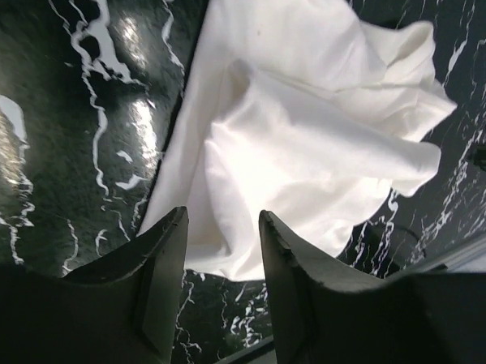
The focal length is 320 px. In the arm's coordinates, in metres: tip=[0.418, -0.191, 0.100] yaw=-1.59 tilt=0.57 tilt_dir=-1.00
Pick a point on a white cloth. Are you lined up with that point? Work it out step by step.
White cloth: at (311, 103)
Spot straight below the gripper: (167, 145)
Offset right in the image ≈ 0.084 m
Offset up in the image ≈ 0.029 m
Image right, in the arm's axes = (cos(yaw), sin(yaw)) = (cos(-1.59), sin(-1.59)) = (-0.019, -1.000)
Image up, in the arm's axes = (-sin(yaw), cos(yaw)) = (1.000, -0.019)
Move = offset right × image right + offset up × image up = 0.084 × (-0.019, -1.000) + 0.029 × (1.000, -0.019) = (0.027, -0.085) m
Target = tip + move = (0.418, -0.191) + (0.027, -0.085) = (0.445, -0.276) m
Distance to move = √(0.027² + (-0.085)²) = 0.089 m
Lined up (within 0.02 m)? 0.089 ≥ 0.02, so no
